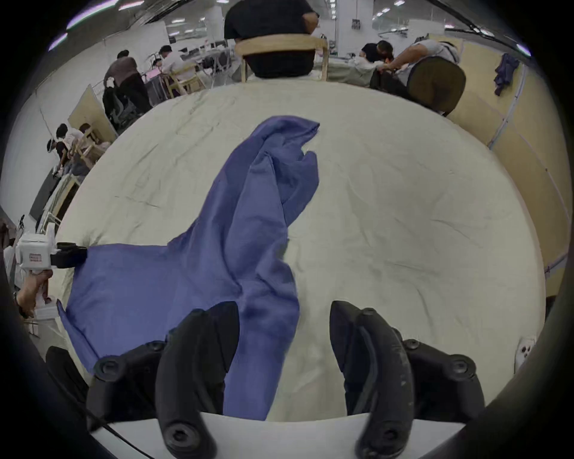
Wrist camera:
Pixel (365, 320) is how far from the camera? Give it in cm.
Approximately 6.9 centimeters.

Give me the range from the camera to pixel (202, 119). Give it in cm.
Approximately 36.0 centimeters.

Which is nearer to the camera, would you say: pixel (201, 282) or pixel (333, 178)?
Pixel (201, 282).

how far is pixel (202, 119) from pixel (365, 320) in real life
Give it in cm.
Approximately 52.3 centimeters.

